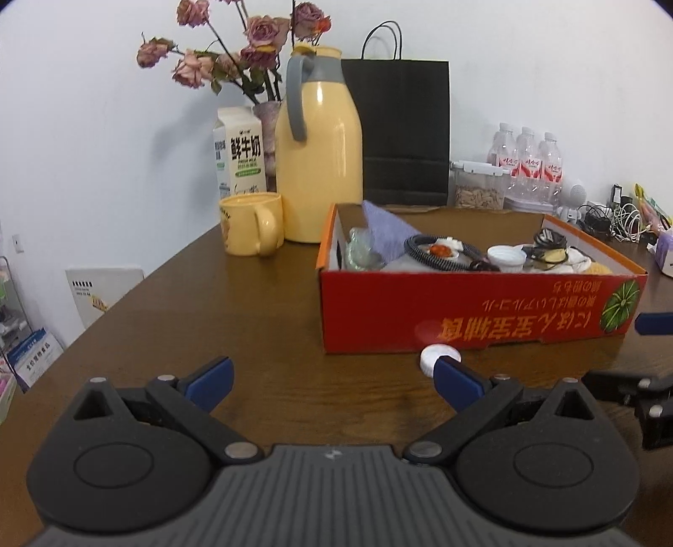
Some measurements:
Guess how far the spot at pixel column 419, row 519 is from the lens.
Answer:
3.9 cm
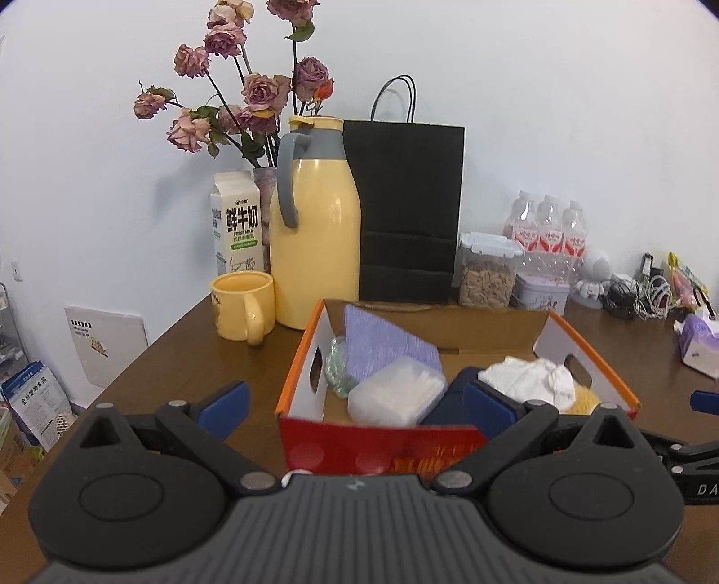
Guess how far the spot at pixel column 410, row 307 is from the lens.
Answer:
43.8 cm
